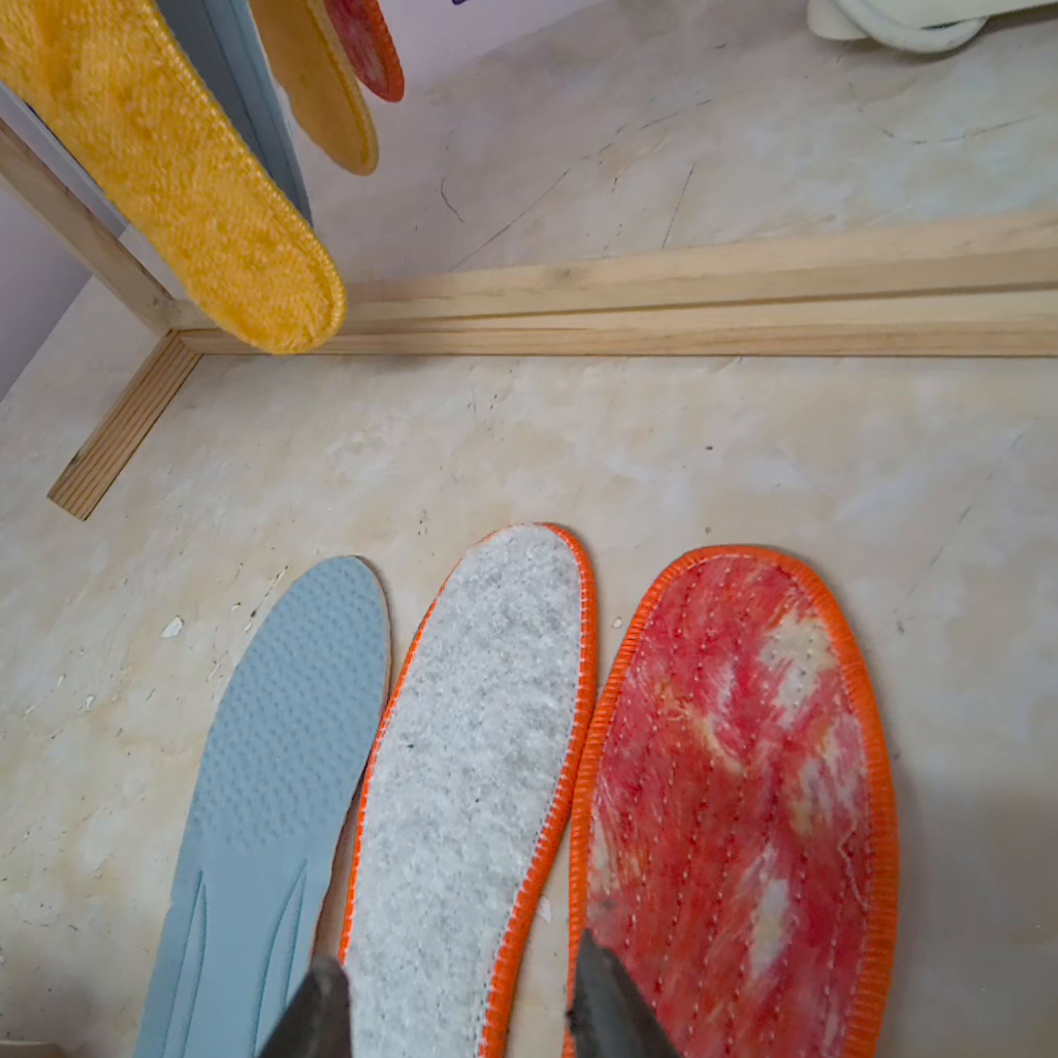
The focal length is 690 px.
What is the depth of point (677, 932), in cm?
16.6
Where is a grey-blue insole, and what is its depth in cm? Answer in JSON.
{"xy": [300, 707], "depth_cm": 26.7}
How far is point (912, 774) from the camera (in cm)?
16.3
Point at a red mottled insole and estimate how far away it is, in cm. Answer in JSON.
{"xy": [734, 802], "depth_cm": 17.4}
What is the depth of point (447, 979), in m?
0.190
